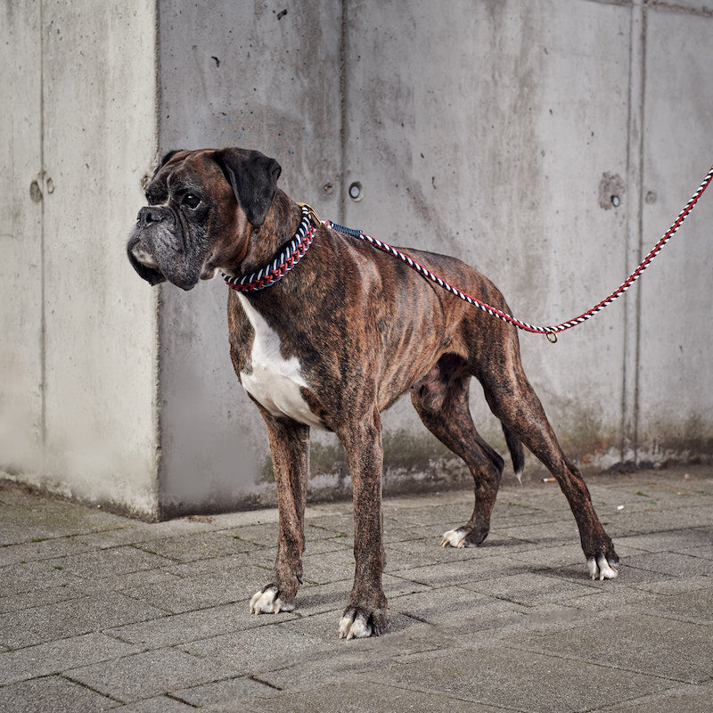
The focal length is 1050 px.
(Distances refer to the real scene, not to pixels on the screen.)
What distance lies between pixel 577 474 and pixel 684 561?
683 mm

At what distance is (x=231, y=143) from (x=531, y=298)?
8.12 ft

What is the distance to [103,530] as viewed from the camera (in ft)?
19.4

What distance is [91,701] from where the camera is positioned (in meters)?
3.38

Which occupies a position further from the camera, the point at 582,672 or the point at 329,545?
the point at 329,545

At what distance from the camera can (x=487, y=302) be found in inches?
207

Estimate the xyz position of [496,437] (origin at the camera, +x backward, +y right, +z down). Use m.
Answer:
(-7.36, 0.98, 0.56)

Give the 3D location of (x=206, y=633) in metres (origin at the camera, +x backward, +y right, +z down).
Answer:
(-4.11, -0.59, 1.08)

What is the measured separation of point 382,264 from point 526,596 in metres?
1.60

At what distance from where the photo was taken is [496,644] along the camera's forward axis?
3939 mm

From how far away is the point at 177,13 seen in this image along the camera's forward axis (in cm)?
598

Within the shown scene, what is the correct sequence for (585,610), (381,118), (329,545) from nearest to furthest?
(585,610), (329,545), (381,118)

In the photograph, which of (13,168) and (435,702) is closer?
(435,702)

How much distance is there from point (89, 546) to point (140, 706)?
7.66 ft

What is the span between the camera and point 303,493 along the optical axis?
459 cm

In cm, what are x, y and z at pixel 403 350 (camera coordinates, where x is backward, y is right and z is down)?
(-469, 21, -3)

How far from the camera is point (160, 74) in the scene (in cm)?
594

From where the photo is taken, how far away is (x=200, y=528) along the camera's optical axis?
594cm

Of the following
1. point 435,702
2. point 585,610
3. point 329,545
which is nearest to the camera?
point 435,702

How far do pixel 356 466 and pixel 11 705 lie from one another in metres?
1.56

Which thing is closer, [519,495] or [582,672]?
[582,672]

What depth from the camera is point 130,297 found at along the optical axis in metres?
6.22

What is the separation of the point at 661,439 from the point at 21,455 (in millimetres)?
4675
